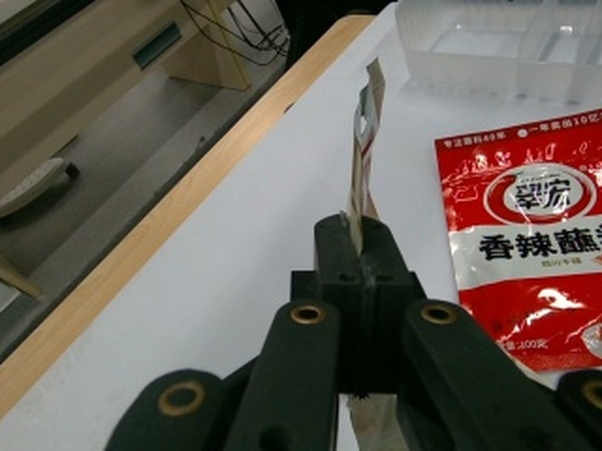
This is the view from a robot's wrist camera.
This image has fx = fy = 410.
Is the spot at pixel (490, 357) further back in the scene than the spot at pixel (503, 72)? nope
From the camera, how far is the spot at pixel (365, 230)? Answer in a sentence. I'd say 0.111 m.
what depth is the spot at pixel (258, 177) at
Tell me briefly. About 0.483 m from the camera.
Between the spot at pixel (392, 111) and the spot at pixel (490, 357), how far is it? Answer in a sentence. My estimate is 0.457 m.
